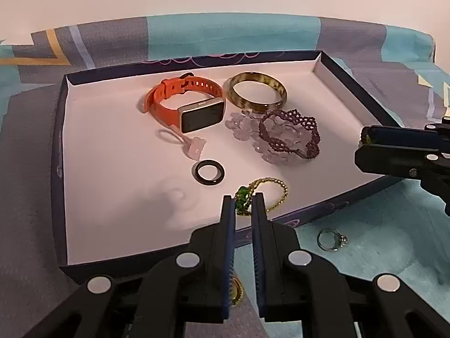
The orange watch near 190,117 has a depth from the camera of 0.24 m.
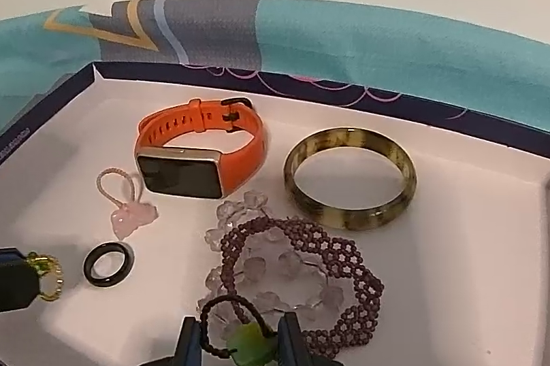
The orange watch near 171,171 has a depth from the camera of 0.19 m.
